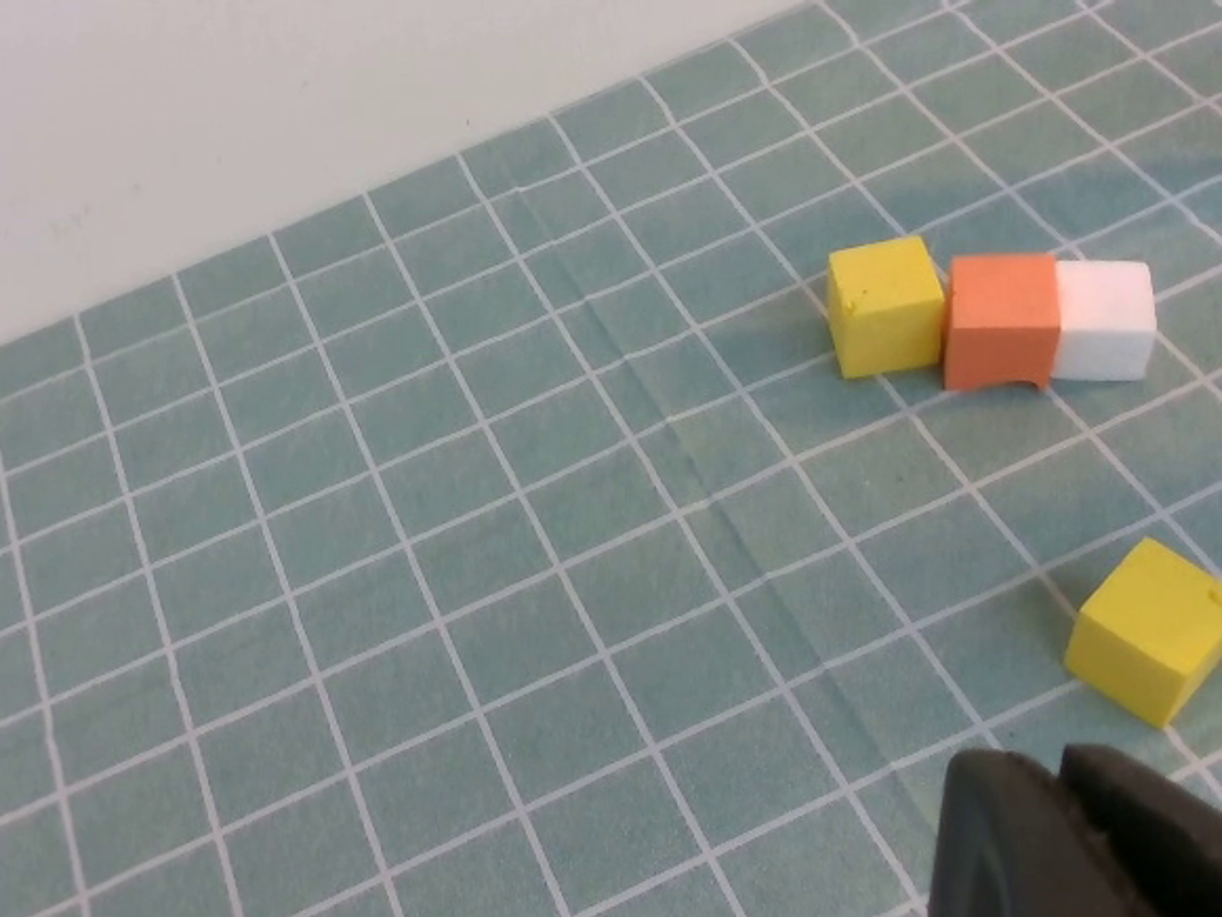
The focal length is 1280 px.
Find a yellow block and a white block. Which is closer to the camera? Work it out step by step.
Yellow block: pixel (1145, 646), depth ≈ 38.5 cm
White block: pixel (1107, 303), depth ≈ 47.6 cm
Depths: 38.5 < 47.6
Closer to the camera: yellow block
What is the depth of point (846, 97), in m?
0.628
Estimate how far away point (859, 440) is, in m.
0.498
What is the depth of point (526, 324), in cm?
57.3
